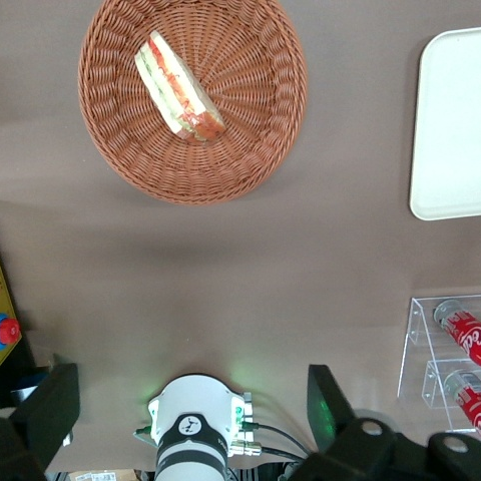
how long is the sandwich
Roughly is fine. 14 centimetres
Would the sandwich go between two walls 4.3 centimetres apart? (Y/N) N
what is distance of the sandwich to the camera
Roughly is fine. 44 centimetres
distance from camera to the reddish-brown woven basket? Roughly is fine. 51 centimetres
